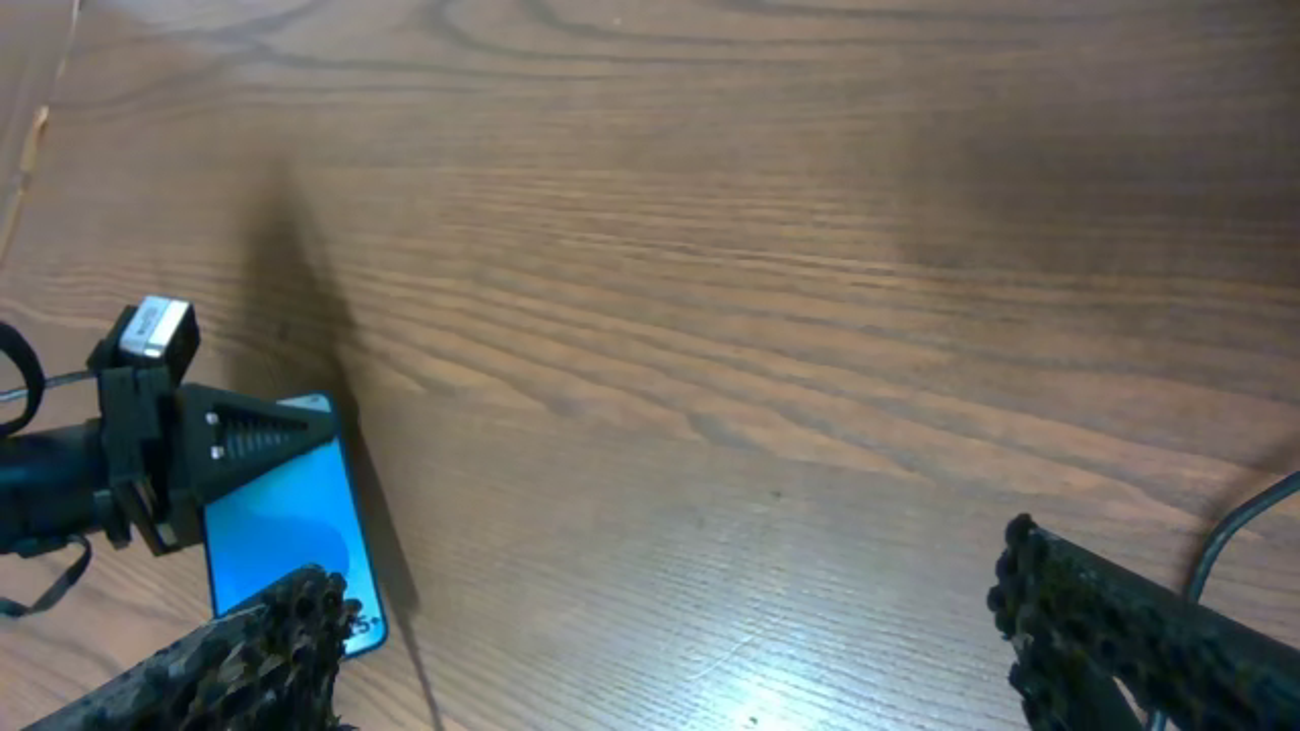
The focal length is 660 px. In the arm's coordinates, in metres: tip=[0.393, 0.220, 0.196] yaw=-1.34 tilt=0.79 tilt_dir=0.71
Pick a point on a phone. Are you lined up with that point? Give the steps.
Phone: pixel (295, 530)
Going straight down, the gripper lands at: (850, 558)
Gap right in the picture ≈ -0.269 m
Gap up in the picture ≈ 0.010 m
Picture right, in the arm's axes = (cos(yaw), sin(yaw)) = (cos(-1.34), sin(-1.34)) = (0.229, -0.973)
Picture up, in the arm's axes = (-sin(yaw), cos(yaw)) = (0.973, 0.229)
Move = gap right * picture right + gap up * picture up = -0.269 * (0.229, -0.973) + 0.010 * (0.973, 0.229) = (-0.052, 0.264) m
Goal = tip + move = (0.393, 0.220) + (-0.052, 0.264) = (0.341, 0.484) m
Length of the move = sqrt((-0.052)^2 + 0.264^2) = 0.269 m
Lined up (within 0.02 m)? 0.269 >= 0.02, so no
